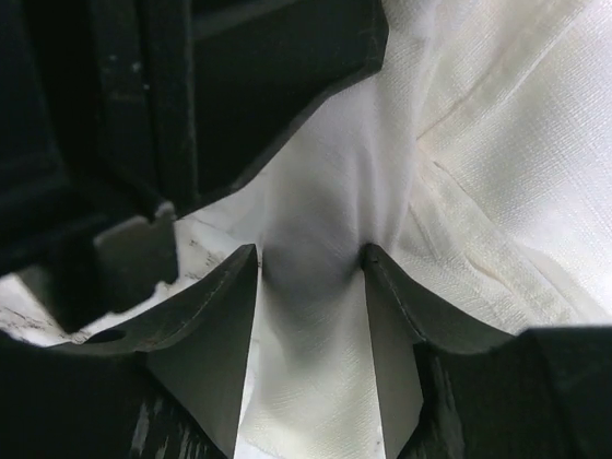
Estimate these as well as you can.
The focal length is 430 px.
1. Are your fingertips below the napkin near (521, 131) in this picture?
yes
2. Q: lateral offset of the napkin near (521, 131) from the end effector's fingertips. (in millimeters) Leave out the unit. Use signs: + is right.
65
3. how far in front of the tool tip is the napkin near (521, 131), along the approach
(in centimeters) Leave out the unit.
1.7
